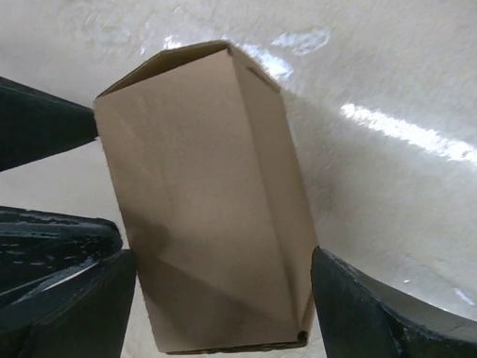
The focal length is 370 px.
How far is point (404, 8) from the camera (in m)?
0.194
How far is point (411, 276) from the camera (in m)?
0.213
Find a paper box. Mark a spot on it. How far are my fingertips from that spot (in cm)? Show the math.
Where the fingertips would meet: pixel (221, 255), depth ≈ 14.9 cm
Paper box: pixel (193, 128), depth ≈ 13.5 cm
Ahead = object depth - fingertip depth = 13.5 - 14.9 = -1.4 cm
Right of the fingertips ≈ -1.0 cm
Down from the fingertips ≈ -4.8 cm
Distance = √(ahead² + right² + down²) = √((-1.4)² + (-1.0)² + (-4.8)²) = 5.1 cm
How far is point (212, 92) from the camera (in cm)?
13.2
